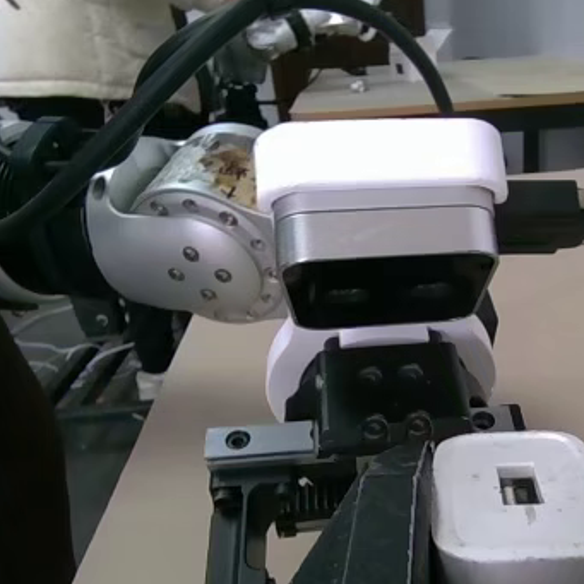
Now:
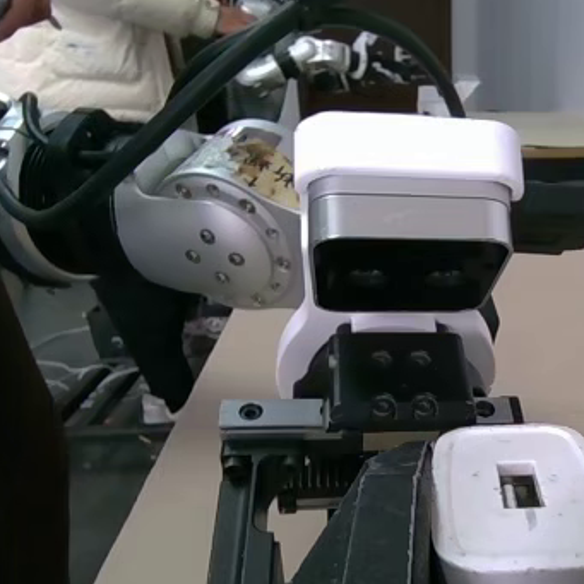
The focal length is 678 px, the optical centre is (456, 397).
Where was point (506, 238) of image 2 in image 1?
moved
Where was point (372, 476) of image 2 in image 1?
on the gripper
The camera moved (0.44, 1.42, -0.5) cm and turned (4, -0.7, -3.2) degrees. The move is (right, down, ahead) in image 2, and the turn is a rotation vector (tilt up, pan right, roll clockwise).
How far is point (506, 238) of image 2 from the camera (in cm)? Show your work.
In image 1: it moved, so can't triangulate
Depth ≈ 13.7 cm
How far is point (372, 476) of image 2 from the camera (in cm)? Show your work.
In image 1: it moves with the camera, so can't triangulate
Depth ≈ 8.0 cm
